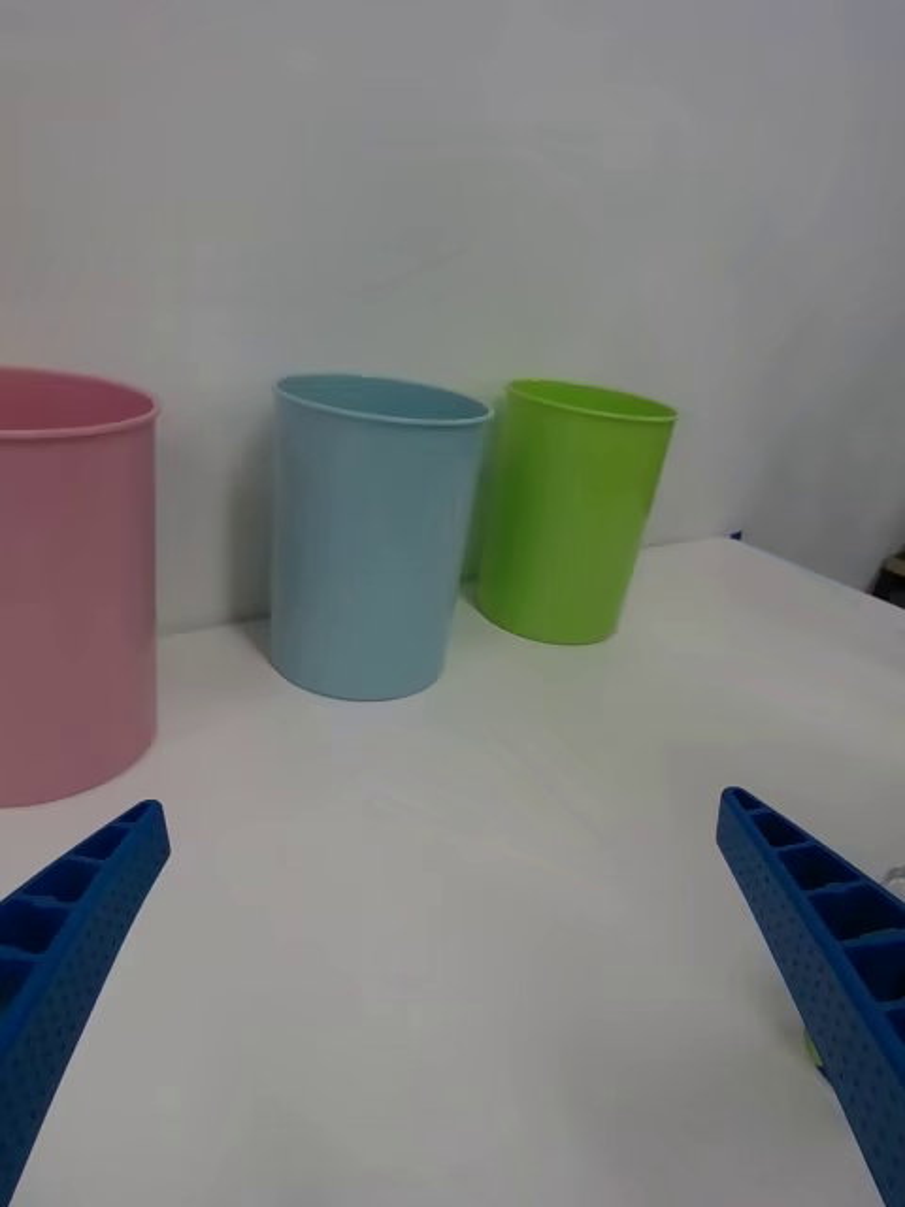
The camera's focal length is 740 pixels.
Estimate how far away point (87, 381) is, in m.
0.456
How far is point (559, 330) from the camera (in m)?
0.709
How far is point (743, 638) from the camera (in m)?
0.748
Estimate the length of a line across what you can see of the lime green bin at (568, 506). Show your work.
Physical size ≈ 25.3 cm
Opposite edges: (525, 638), (594, 387)
Size in pixels = √((594 - 525)² + (638 - 387)²) = 260 px
